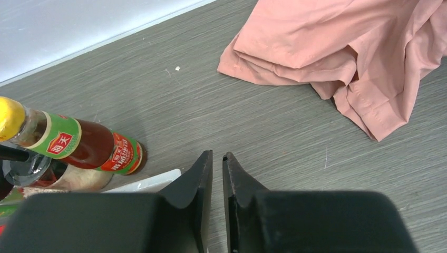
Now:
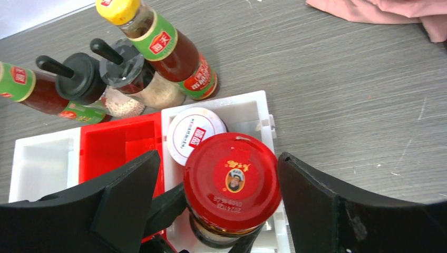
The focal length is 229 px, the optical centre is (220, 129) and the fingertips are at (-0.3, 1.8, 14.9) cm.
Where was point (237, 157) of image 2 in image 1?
out of view
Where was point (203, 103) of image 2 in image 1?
[121, 187]
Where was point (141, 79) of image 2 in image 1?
[52, 173]
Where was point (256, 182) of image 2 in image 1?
out of view
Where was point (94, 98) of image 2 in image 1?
[2, 196]
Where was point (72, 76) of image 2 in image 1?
out of view
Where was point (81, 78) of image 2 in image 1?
out of view
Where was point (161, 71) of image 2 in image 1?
[72, 164]
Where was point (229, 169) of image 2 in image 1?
out of view
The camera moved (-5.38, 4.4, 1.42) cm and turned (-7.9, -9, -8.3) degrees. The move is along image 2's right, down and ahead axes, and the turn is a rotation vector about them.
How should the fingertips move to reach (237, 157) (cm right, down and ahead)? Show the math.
Match in image 1: out of view, so can't triangulate
Depth by eye ≈ 14.9 cm
Right of the camera = (x − centre x) × depth / focal length = (237 − 220) × 14.9 / 229 = 1.1 cm
Down from the camera = (y − centre y) × depth / focal length = (157 − 129) × 14.9 / 229 = 1.8 cm
From the fingertips = (right, down, depth) − fingertips = (1.1, 1.8, 14.9) − (-0.3, 1.8, 14.9) = (1.4, 0.0, 0.0) cm
If I closed now, would that point be between the fingertips? yes
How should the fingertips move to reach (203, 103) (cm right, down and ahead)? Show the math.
Match in image 1: (121, 187)
Lens distortion: small
Without the rotation = (121, 187) rotated by (7.9, 9, 8.3) degrees = (158, 141)
Parallax in x = 158 − 203 = -45 px
Pixels from centre = 158 − 220 = -62 px
Depth = (focal length × move right − pixels from centre × move ahead) / parallax = (229 × (-5.38) − (-62) × 1.42) / (-45) = (-1232.02 − (-88.04)) / (-45) = -1143.98 / (-45) = 25.4 cm
Right of the camera = (x − centre x) × depth / focal length = (203 − 220) × 25.4 / 229 = -1.9 cm
Down from the camera = (y − centre y) × depth / focal length = (103 − 129) × 25.4 / 229 = -2.9 cm
From the fingertips = (right, down, depth) − fingertips = (-1.9, -2.9, 25.4) − (-0.3, 1.8, 14.9) = (-1.6, -4.7, 10.5) cm
If I closed now, would that point be between the fingertips? no
